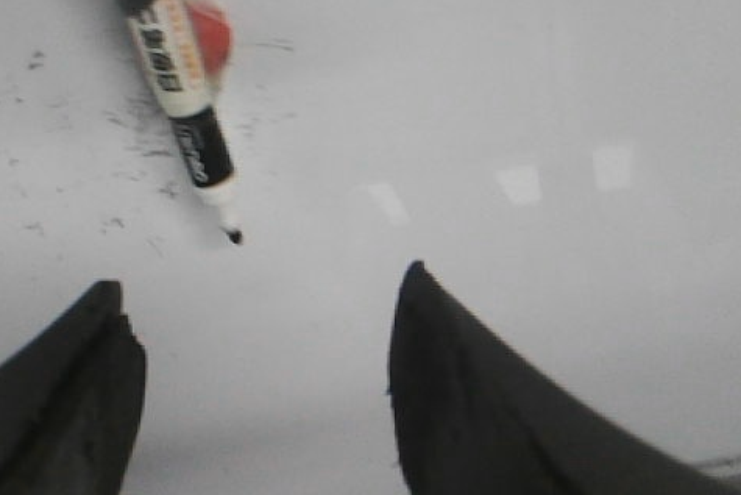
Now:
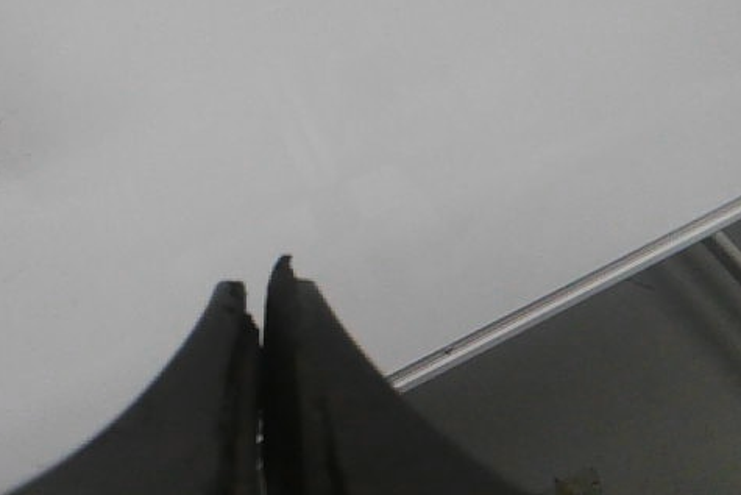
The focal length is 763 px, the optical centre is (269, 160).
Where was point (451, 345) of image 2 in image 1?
[731, 465]
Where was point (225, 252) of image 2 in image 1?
[508, 313]
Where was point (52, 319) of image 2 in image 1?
[284, 340]
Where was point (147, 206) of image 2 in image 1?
[434, 245]
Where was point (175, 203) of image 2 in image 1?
[469, 248]
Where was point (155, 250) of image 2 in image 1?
hidden
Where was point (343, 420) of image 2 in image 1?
on the gripper
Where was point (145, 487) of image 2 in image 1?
on the gripper
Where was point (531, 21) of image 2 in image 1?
out of view
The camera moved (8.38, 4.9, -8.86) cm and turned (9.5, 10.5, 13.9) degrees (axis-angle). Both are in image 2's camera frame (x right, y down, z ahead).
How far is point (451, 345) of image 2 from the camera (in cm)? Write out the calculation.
Match in image 1: (731, 465)
Lens distortion: small
Without the rotation = (731, 465) rotated by (-9.5, -10.5, -13.9) degrees = (652, 479)
Shift in x = 652 - 451 = 201 px
Pixels from centre = 652 - 269 = 383 px
Depth = (focal length * move right - pixels from centre * move ahead) / shift = (763 * 8.38 - 383 * (-8.86)) / 201 = (6393.94 - (-3393.38)) / 201 = 9787.32 / 201 = 48.7 cm
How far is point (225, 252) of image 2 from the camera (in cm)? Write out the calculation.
Match in image 1: (508, 313)
Lens distortion: small
Without the rotation = (508, 313) rotated by (-9.5, -10.5, -13.9) degrees = (413, 393)
Shift in x = 413 - 225 = 188 px
Pixels from centre = 413 - 269 = 144 px
Depth = (focal length * move right - pixels from centre * move ahead) / shift = (763 * 8.38 - 144 * (-8.86)) / 188 = (6393.94 - (-1275.84)) / 188 = 7669.78 / 188 = 40.8 cm
